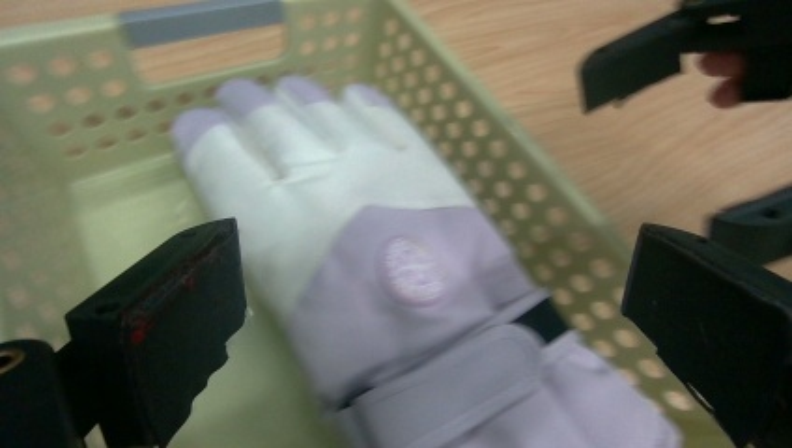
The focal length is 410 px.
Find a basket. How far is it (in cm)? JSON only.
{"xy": [98, 200], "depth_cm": 22.5}
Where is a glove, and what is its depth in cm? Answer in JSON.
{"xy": [443, 359], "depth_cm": 14.3}
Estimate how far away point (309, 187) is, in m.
0.166
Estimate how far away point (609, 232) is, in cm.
17.0
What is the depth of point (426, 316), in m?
0.149
